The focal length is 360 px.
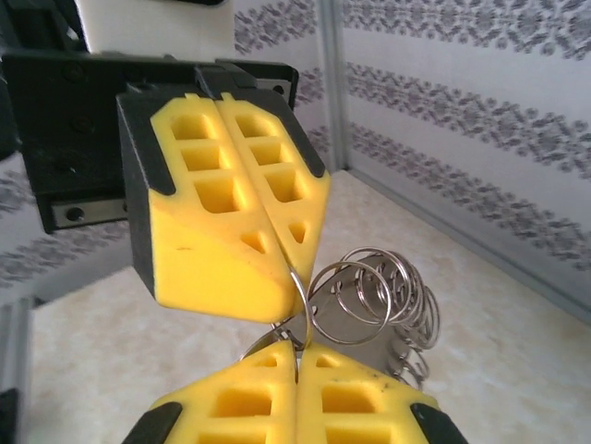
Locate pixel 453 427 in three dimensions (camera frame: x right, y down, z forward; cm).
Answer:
(2.5, 3.2, 5.7)

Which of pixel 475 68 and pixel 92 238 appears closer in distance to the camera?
pixel 475 68

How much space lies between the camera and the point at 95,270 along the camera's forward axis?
2.436ft

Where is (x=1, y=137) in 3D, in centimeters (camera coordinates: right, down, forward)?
(-14.0, -4.2, 17.1)

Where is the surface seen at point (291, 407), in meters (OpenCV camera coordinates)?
(-0.001, 0.031, 0.062)

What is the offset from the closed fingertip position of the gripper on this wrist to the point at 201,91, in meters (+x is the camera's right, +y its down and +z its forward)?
(-0.031, -0.078, 0.022)

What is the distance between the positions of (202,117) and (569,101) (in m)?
0.498

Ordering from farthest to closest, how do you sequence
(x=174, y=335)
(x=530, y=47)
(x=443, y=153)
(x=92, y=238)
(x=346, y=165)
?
(x=346, y=165) → (x=92, y=238) → (x=443, y=153) → (x=174, y=335) → (x=530, y=47)

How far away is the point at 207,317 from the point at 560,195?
547 mm

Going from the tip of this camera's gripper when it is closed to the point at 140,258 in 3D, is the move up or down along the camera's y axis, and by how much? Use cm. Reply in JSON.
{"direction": "up", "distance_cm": 2.6}

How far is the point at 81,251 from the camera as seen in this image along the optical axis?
2.328 ft

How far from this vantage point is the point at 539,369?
1.456ft

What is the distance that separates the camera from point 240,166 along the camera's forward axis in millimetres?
95

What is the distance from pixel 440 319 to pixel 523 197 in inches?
8.65

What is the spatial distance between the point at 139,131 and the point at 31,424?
593mm

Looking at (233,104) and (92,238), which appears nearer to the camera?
(233,104)

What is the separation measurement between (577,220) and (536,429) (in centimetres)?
26.9

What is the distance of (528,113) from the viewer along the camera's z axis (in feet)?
1.568

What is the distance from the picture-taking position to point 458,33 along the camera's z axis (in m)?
0.516

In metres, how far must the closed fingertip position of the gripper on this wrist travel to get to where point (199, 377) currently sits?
0.473

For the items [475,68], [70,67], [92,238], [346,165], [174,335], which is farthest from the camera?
[346,165]

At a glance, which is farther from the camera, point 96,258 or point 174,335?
point 96,258

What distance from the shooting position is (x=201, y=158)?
0.095m

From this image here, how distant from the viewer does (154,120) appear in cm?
9.5

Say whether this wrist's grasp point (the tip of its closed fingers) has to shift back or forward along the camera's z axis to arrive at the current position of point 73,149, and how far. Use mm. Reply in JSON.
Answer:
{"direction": "forward", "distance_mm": 23}

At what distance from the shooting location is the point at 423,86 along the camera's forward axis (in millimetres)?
612

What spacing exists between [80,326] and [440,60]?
0.736m
